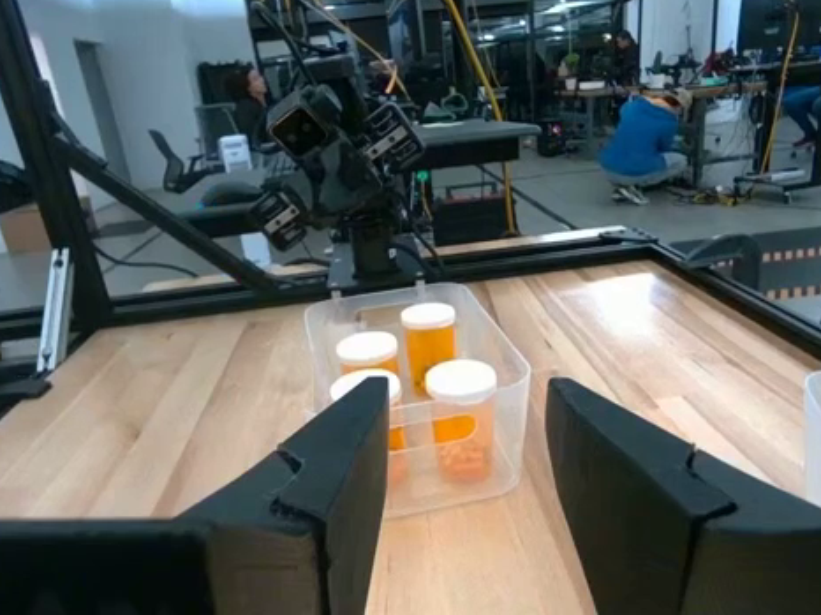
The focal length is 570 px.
The camera sees the white cap located at (462, 379) at a depth of 35 centimetres.
From the image, the width of the white cap located at (462, 379) is estimated at 4 centimetres.
